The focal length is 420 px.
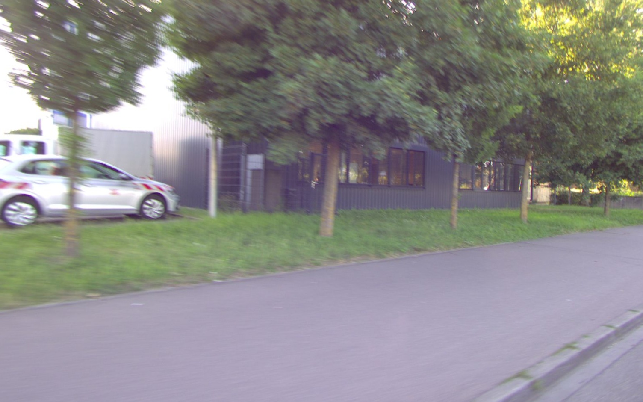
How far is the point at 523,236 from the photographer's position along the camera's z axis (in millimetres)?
11816

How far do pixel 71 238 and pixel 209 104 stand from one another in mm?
3111

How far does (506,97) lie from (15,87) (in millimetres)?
10427

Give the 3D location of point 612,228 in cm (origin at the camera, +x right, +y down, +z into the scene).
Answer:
(1057, 96, 1537)

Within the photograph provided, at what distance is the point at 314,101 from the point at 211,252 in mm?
2838

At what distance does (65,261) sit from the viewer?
549 centimetres

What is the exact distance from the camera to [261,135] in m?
7.30

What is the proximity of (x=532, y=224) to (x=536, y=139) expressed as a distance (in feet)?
8.83

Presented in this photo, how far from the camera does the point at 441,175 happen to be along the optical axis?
20395 millimetres

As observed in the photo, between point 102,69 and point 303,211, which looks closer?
point 102,69

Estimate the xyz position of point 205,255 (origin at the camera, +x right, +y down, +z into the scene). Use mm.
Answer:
(-1779, 806, 6582)

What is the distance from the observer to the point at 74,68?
5.12m

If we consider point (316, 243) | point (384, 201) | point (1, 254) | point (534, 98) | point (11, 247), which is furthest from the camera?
point (384, 201)

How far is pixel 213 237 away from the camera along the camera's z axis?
7862 mm

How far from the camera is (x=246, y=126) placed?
260 inches

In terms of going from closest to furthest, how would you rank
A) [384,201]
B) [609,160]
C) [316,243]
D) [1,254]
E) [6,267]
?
[6,267] → [1,254] → [316,243] → [384,201] → [609,160]

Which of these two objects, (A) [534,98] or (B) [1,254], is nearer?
(B) [1,254]

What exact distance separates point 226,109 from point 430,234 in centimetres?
597

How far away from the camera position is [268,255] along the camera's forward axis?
6.93 m

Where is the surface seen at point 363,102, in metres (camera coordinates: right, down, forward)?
(0.60, -1.34, 5.97)

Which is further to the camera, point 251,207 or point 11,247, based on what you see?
point 251,207

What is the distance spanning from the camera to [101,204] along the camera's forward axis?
9.28 m

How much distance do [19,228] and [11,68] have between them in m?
3.12
